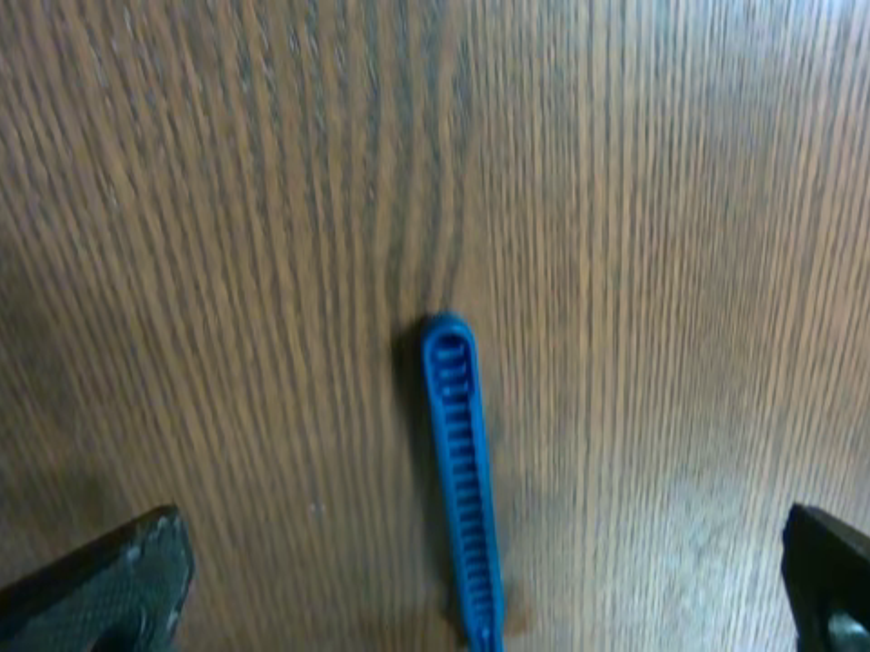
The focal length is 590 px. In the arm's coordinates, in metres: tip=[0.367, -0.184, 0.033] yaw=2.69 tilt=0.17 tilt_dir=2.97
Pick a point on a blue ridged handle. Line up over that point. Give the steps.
Blue ridged handle: at (448, 337)
Where the gripper would land: (447, 430)
Error right in the picture ≈ 0.001 m
Error up in the picture ≈ 0.021 m
Picture right, in the arm's axes = (cos(yaw), sin(yaw)) = (cos(2.69), sin(2.69)) = (-0.900, 0.436)
Picture up, in the arm's axes = (-sin(yaw), cos(yaw)) = (-0.436, -0.900)
Move = error right · picture right + error up · picture up = 0.001 · (-0.900, 0.436) + 0.021 · (-0.436, -0.900) = (-0.010, -0.018) m
New position = tip + move = (0.367, -0.184) + (-0.010, -0.018) = (0.357, -0.202) m
Distance to move = √((-0.010)² + (-0.018)²) = 0.021 m
Lined up before the move (within 0.02 m)? 0.021 ≥ 0.02, so no
